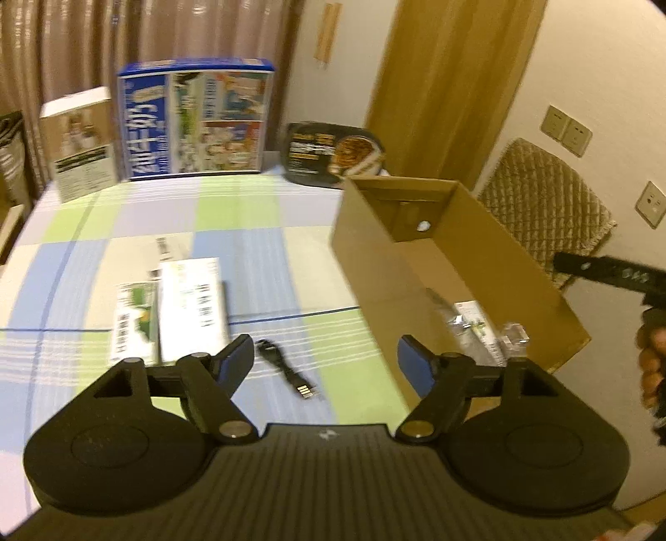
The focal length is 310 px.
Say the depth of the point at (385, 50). 586mm.
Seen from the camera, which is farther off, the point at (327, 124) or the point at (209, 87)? The point at (327, 124).
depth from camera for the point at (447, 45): 593mm.
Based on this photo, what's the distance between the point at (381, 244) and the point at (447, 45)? 635mm.
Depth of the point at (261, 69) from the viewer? 448mm.
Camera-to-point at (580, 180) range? 589mm.
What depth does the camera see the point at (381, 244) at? 340mm.
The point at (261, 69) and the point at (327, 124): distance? 166mm.
